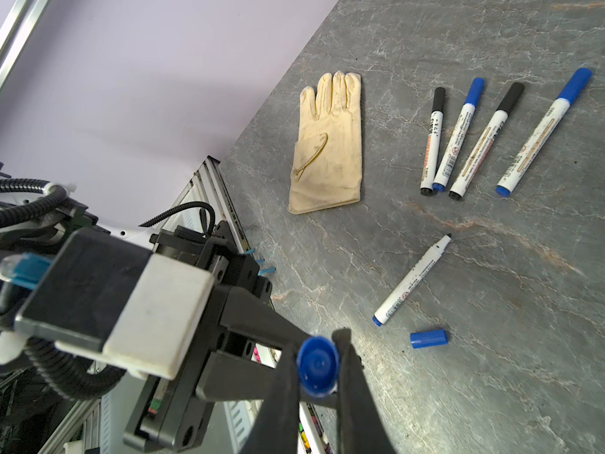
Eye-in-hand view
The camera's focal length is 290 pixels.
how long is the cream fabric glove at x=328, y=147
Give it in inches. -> 9.2 in
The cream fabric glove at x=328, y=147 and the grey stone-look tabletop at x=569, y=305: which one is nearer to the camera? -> the grey stone-look tabletop
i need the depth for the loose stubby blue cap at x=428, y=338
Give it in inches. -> 11.3 in
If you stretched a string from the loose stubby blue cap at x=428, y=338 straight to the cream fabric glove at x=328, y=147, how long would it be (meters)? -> 0.292 m
